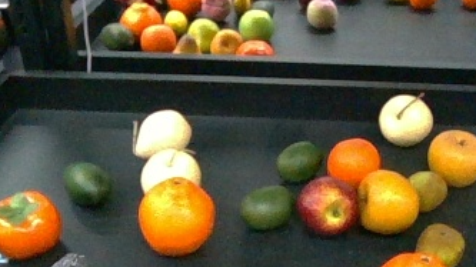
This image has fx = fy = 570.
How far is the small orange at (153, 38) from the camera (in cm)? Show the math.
Actual span ≈ 7.9 cm
Opposite edges: (140, 38), (176, 38)
Span in the image = 176 − 140 = 36 px
Distance from the camera = focal length × actual span / span in the image = 570 × 7.9 / 36 = 125.1 cm
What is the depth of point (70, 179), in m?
0.82
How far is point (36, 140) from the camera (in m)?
1.00
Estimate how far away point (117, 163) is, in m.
0.93
